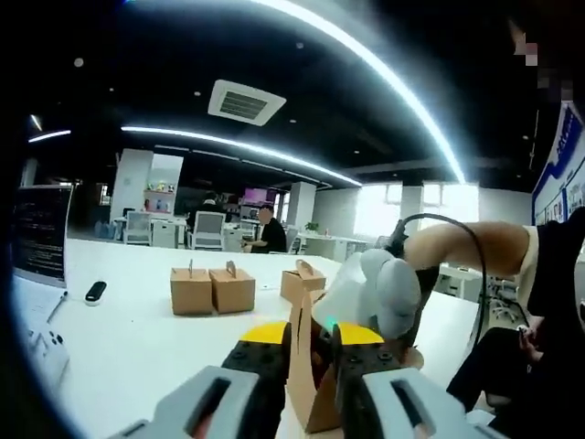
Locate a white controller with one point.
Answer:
(46, 352)

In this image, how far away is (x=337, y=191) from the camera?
20.694 ft

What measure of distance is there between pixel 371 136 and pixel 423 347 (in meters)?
3.249

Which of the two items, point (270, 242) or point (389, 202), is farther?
point (389, 202)

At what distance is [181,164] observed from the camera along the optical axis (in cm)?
319.7

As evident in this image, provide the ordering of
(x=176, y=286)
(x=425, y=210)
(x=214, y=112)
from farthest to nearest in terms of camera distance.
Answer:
1. (x=425, y=210)
2. (x=214, y=112)
3. (x=176, y=286)

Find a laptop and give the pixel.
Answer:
[41, 234]

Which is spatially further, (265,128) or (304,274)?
(265,128)

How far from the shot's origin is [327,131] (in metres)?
2.859

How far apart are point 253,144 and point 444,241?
13.459 ft

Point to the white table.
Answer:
(137, 347)

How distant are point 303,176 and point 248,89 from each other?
4156 millimetres

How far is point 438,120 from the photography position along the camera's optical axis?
178.4 centimetres

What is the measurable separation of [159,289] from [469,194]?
5324 mm

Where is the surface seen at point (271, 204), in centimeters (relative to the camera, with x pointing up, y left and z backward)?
(55.4, 62.5, -330.6)

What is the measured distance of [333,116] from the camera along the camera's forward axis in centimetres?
237.7

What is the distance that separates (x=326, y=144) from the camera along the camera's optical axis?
11.109 feet

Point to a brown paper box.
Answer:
(309, 398)

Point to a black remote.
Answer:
(95, 292)

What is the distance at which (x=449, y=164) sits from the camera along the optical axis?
9.841 ft

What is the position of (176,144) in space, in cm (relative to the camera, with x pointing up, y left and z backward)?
(220.1, 313.6, -350.0)

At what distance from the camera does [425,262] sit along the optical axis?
16.9cm
